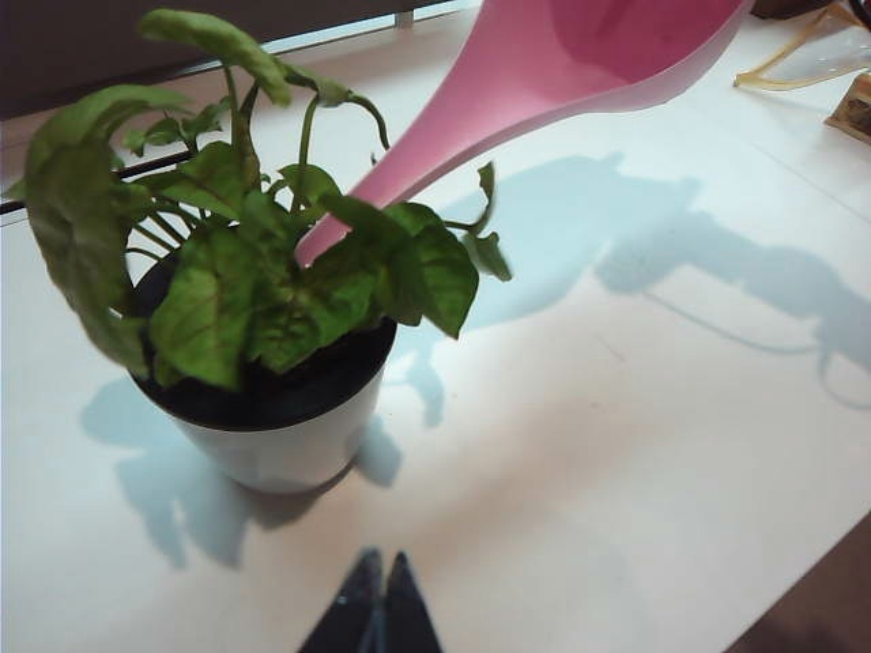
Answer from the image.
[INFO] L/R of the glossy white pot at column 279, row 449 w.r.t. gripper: left
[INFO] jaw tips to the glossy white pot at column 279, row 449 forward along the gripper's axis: 170 mm
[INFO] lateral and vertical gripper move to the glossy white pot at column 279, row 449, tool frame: 74 mm to the left / 119 mm down
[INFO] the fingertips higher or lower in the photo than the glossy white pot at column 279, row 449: lower
